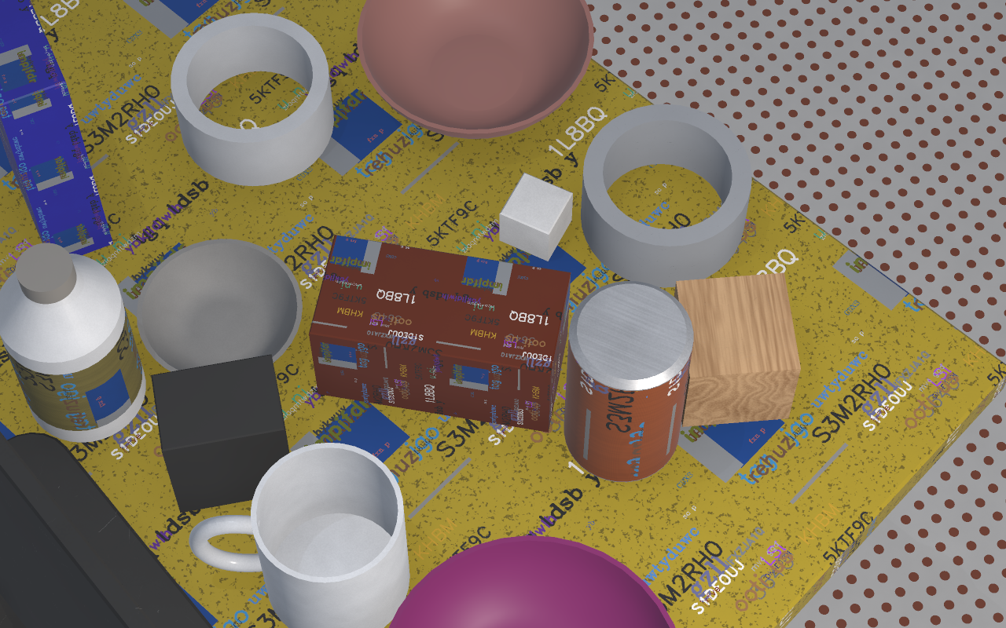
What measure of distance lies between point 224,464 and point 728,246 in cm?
32.7

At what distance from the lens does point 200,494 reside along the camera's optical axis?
4.141 feet

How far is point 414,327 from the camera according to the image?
125.2cm

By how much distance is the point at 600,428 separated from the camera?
4.040ft

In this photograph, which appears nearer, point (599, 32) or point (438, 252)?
point (438, 252)

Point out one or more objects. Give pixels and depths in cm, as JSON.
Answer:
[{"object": "mug", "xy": [321, 535], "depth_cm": 126.8}]

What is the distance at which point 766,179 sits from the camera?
2491 millimetres

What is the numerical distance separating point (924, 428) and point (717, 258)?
0.16 metres

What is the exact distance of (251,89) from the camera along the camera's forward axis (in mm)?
1420

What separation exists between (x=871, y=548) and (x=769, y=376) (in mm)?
1062

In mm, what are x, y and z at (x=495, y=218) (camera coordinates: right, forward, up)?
(-5, 1374, 58)

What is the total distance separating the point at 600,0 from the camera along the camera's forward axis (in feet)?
8.56

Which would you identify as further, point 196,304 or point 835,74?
point 835,74

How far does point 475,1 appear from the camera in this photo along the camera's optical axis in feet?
4.72

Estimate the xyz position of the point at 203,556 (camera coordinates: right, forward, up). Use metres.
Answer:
(-0.161, 1.221, -0.130)

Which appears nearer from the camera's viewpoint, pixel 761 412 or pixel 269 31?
pixel 761 412

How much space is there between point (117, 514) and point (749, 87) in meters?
1.42

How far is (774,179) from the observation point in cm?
249.1
